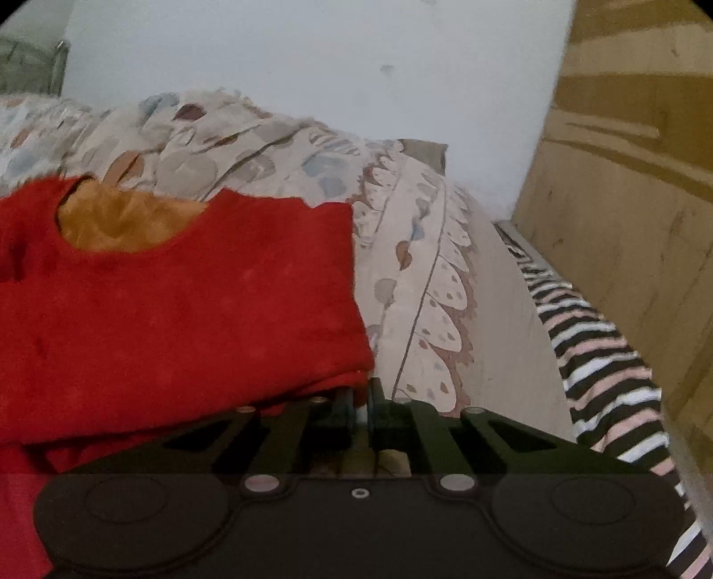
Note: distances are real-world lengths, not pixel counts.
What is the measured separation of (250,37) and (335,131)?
864mm

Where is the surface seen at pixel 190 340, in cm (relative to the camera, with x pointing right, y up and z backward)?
(-7.8, -1.5, -13.9)

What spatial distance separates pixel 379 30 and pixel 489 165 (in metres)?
0.62

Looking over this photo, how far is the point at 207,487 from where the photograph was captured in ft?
0.17

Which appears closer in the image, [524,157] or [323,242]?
[323,242]

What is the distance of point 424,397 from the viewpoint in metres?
0.17

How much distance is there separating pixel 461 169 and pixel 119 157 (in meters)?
1.07

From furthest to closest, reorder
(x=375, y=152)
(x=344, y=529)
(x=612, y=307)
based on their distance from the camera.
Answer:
(x=612, y=307) > (x=375, y=152) > (x=344, y=529)

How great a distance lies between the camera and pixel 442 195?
0.39 metres

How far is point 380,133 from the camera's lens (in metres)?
1.04

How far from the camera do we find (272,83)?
958 millimetres

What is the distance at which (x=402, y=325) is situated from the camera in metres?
0.21

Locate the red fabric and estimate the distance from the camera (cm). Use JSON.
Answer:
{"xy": [178, 312], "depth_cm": 15.4}

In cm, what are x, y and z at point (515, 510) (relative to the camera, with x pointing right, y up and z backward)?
(2.6, -3.4, -4.4)

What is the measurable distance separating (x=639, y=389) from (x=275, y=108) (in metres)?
1.25

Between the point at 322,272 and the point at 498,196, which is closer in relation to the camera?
the point at 322,272

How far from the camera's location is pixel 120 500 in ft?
0.13

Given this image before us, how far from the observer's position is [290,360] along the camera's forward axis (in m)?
0.14

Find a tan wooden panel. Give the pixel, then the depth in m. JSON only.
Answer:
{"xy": [624, 223], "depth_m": 0.538}

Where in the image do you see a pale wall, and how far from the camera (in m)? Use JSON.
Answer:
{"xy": [312, 67], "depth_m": 0.926}
